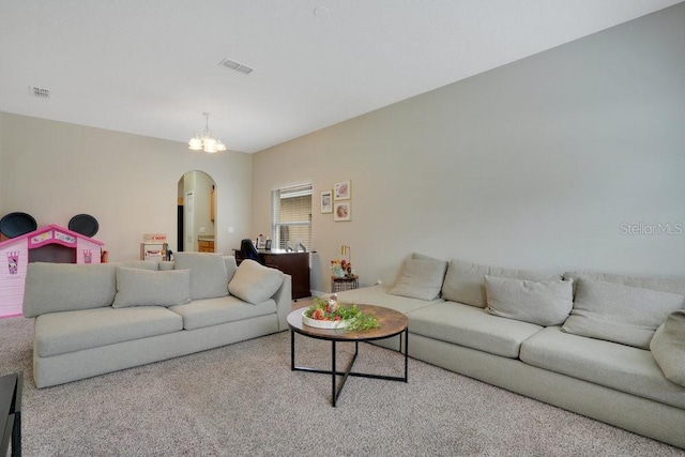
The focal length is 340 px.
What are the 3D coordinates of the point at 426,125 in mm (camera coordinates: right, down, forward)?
(997, -1219, 3988)

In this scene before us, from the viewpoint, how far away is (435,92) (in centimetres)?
390

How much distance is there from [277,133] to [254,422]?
4.57 meters

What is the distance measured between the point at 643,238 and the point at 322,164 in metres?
3.99

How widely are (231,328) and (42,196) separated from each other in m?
3.95

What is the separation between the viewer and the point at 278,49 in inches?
119

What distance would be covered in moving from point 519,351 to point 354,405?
1.20 m

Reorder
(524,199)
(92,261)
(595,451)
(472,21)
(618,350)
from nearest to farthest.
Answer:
1. (595,451)
2. (618,350)
3. (472,21)
4. (524,199)
5. (92,261)

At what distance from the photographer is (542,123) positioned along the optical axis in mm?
3092

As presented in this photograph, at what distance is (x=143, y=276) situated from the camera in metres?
3.15

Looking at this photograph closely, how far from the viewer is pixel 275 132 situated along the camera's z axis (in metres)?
5.55

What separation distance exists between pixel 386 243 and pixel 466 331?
1.94 meters

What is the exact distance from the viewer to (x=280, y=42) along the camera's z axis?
2898 millimetres

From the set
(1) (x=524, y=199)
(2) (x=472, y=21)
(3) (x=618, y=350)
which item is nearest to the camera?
(3) (x=618, y=350)

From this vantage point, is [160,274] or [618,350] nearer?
[618,350]

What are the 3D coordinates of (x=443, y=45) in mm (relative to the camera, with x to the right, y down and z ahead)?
(881, -1595, 2930)

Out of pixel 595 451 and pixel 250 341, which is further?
pixel 250 341

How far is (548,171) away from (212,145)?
3.93 metres

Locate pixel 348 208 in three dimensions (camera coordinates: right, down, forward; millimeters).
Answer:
(86, -297, 4914)

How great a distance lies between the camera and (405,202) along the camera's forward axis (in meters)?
4.21

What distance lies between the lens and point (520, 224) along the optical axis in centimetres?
322

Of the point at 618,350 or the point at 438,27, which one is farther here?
the point at 438,27

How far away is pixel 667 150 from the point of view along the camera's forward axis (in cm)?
250
